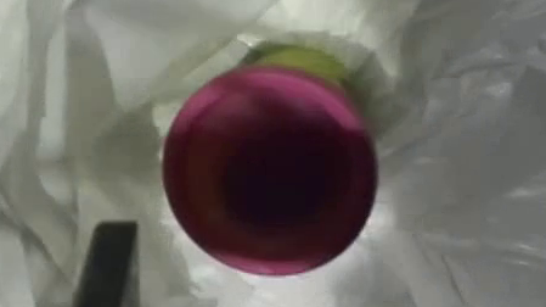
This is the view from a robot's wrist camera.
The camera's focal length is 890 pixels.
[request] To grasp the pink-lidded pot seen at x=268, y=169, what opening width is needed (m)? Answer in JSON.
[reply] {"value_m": 0.050}
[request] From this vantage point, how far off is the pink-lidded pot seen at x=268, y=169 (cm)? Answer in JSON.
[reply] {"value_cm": 20.8}
